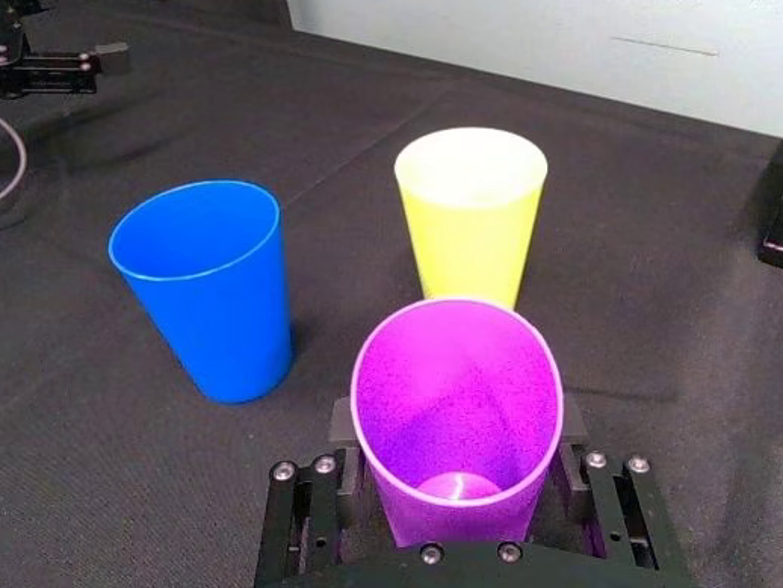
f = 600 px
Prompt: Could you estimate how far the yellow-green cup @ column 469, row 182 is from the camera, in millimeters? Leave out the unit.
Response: 287

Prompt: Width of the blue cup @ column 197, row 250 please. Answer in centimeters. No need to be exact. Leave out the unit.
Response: 5

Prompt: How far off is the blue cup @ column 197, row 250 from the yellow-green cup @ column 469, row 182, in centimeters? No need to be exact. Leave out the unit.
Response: 13

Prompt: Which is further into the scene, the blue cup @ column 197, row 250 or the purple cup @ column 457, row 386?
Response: blue cup

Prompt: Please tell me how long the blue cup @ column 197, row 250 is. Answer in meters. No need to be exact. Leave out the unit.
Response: 0.09

